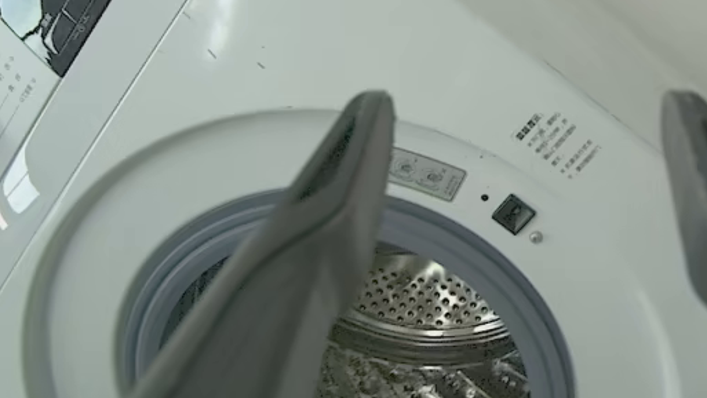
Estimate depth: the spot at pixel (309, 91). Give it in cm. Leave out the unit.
43.2
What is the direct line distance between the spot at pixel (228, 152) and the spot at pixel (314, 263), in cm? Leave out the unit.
40.1
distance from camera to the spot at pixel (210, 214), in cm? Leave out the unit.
51.2
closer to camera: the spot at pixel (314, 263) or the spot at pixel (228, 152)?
spot at pixel (314, 263)
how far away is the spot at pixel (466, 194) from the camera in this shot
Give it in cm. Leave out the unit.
45.9
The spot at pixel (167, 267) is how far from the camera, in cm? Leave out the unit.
54.2
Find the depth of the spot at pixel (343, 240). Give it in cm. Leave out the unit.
9.6
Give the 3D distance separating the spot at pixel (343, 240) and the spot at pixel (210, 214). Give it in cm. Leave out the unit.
42.7
